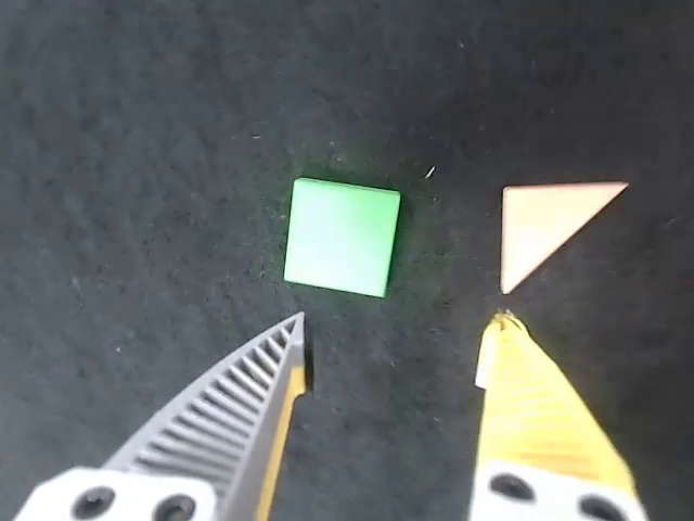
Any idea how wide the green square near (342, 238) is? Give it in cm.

The green square near (342, 238) measures 3.6 centimeters across.

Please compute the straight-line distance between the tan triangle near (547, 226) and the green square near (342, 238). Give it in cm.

Straight-line distance, the tan triangle near (547, 226) to the green square near (342, 238): 6.6 centimeters.

